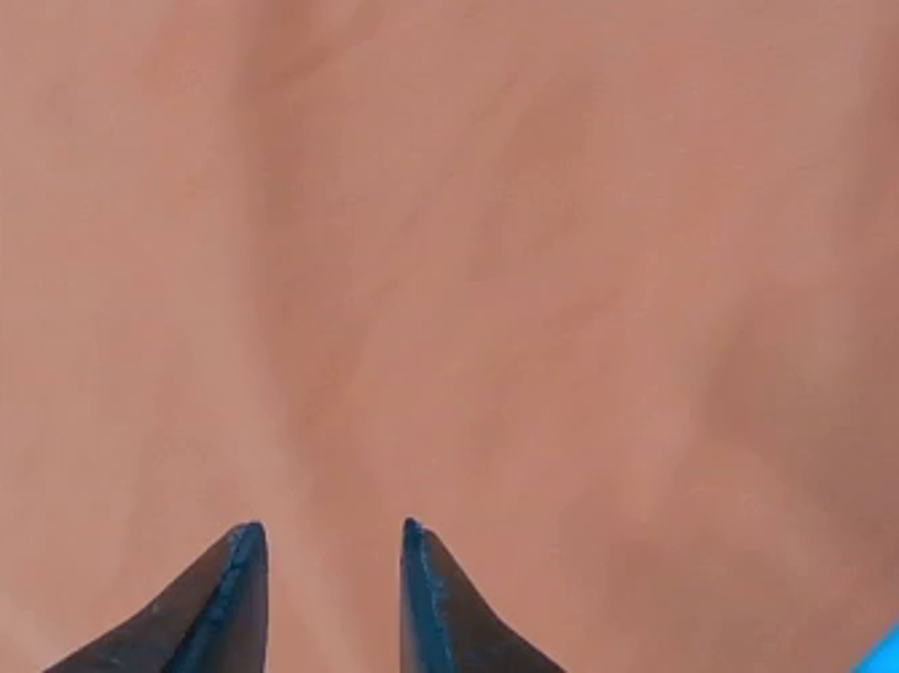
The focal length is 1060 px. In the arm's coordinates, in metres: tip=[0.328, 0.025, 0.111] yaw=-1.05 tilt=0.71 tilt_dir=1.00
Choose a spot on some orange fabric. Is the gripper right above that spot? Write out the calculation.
Orange fabric: at (653, 186)
Going straight down, the gripper lands at: (510, 397)
Gap right in the image ≈ 0.029 m
Gap up in the image ≈ 0.047 m
Image right, in the arm's axes = (cos(yaw), sin(yaw)) = (cos(-1.05), sin(-1.05)) = (0.498, -0.867)
Image up, in the arm's axes = (-sin(yaw), cos(yaw)) = (0.867, 0.498)
Move = gap right · image right + gap up · image up = 0.029 · (0.498, -0.867) + 0.047 · (0.867, 0.498) = (0.055, -0.002) m
Goal = tip + move = (0.328, 0.025) + (0.055, -0.002) = (0.383, 0.023) m
Distance to move = √(0.055² + (-0.002)²) = 0.055 m
Lined up (within 0.02 m)? 0.055 ≥ 0.02, so no
